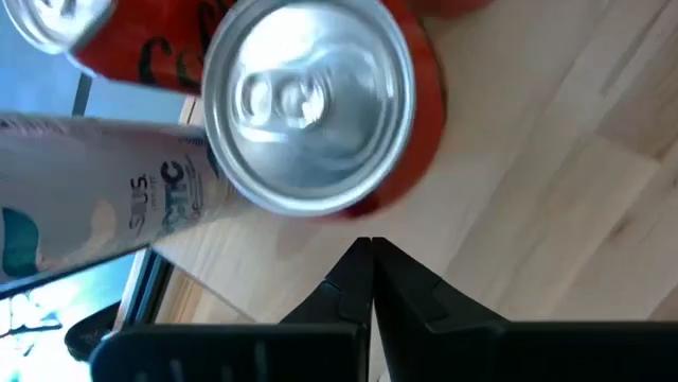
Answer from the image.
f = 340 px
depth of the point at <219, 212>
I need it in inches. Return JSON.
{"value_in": 7.3}

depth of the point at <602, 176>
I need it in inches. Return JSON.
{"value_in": 8.0}

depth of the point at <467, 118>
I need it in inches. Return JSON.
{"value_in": 7.1}

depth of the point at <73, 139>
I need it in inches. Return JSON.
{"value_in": 4.5}

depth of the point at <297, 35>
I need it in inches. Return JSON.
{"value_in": 3.6}

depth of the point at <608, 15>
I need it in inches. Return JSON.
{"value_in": 7.5}

